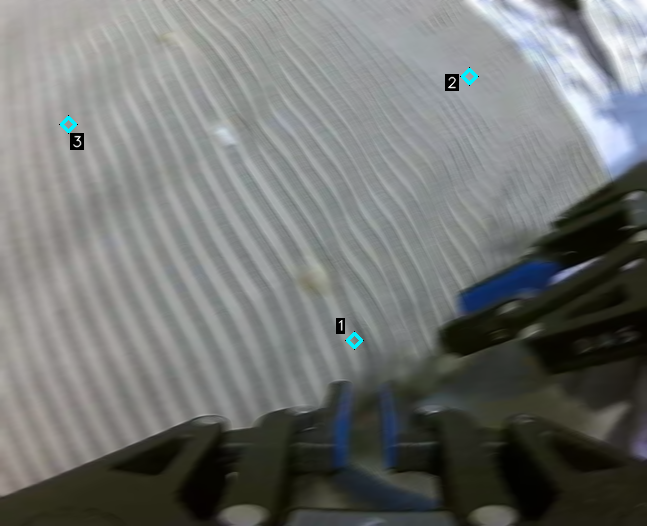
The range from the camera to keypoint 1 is 23.3 cm.
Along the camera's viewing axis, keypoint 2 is 36.5 cm out.
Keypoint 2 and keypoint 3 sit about 34.2 cm from each other.
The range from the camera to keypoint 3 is 22.5 cm.
